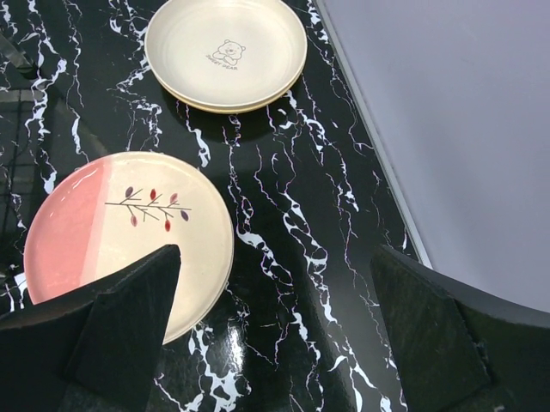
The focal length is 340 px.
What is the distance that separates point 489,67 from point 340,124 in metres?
0.19

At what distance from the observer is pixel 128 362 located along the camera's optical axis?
0.323ft

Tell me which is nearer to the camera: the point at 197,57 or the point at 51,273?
the point at 51,273

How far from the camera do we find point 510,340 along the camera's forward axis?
2.38 inches

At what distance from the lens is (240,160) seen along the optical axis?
40.7 cm

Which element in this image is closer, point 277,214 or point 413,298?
point 413,298

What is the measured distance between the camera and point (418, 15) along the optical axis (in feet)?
1.07

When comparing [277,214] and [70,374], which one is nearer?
[70,374]

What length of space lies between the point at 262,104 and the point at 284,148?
0.193 feet

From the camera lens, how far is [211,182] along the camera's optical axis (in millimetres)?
397

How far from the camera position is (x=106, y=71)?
0.43 metres

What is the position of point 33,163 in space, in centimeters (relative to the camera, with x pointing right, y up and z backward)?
(-28.6, 5.4, -38.9)

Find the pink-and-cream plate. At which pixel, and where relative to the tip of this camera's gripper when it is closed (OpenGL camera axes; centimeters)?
[130,240], offset (-15.9, -1.4, -21.4)

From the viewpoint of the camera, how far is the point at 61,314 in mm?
74

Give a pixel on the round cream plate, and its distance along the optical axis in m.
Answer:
(224, 51), 0.435 m

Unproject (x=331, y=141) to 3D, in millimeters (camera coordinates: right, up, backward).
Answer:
(66, 86, -423)

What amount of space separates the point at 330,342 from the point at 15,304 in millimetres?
330

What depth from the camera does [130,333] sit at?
0.10 meters

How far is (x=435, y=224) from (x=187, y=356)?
30.6cm
